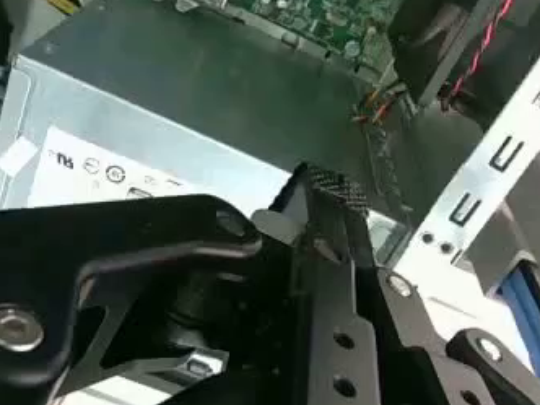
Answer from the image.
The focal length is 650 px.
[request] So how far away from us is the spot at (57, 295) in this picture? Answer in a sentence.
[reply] The camera sees the spot at (57, 295) at a depth of 8.0 centimetres.
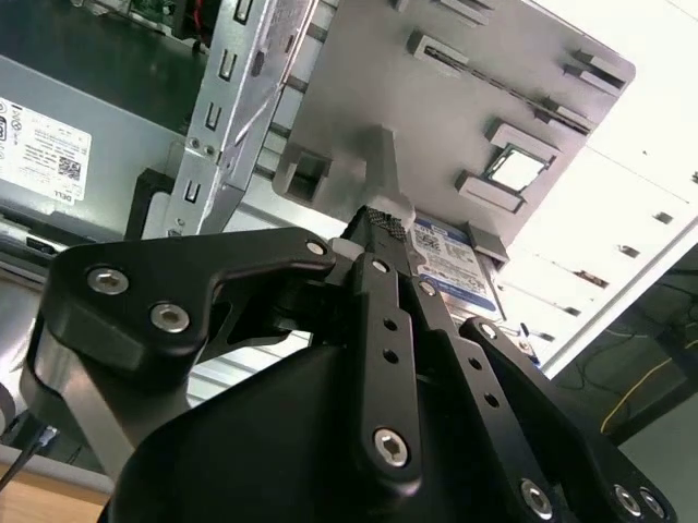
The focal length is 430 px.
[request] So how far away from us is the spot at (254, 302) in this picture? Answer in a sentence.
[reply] The camera sees the spot at (254, 302) at a depth of 10.3 centimetres.
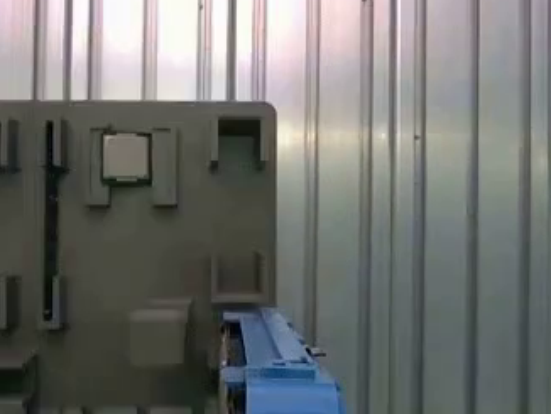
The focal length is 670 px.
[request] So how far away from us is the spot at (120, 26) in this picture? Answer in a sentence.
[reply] The camera sees the spot at (120, 26) at a depth of 48.7 centimetres.
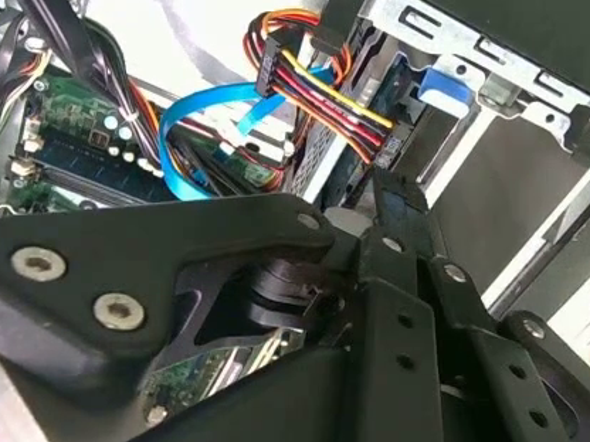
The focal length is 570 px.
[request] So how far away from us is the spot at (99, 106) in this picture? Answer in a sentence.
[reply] The camera sees the spot at (99, 106) at a depth of 34.5 centimetres.
